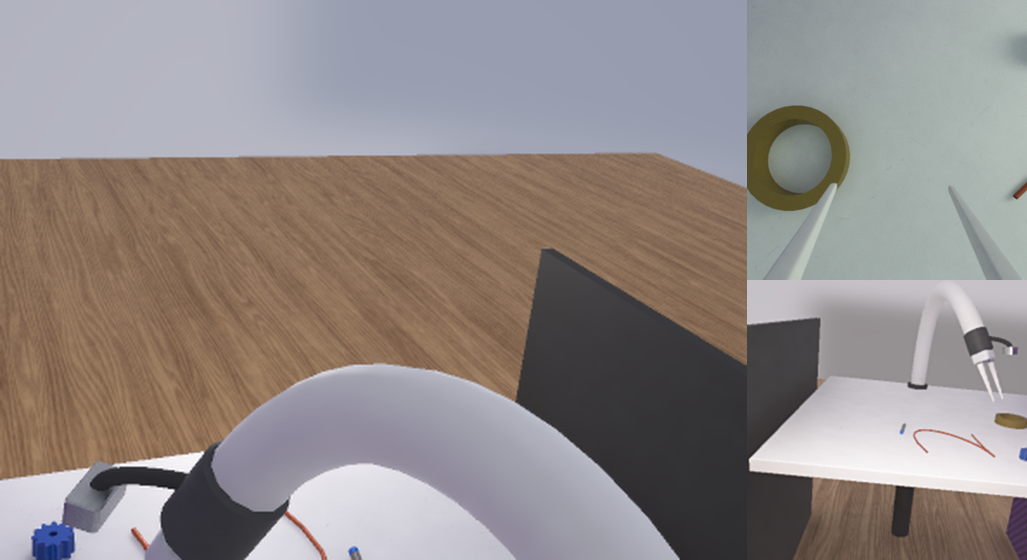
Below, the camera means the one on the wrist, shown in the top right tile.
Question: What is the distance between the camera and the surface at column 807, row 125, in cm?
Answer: Approximately 22.9 cm.

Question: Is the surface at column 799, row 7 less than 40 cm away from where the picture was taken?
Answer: yes

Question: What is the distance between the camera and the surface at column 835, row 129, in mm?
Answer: Approximately 205 mm.

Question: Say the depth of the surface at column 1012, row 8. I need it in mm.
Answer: About 258 mm.

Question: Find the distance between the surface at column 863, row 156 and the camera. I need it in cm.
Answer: Its depth is about 22.5 cm.

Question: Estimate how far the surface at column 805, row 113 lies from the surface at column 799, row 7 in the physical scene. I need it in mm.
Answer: About 149 mm apart.

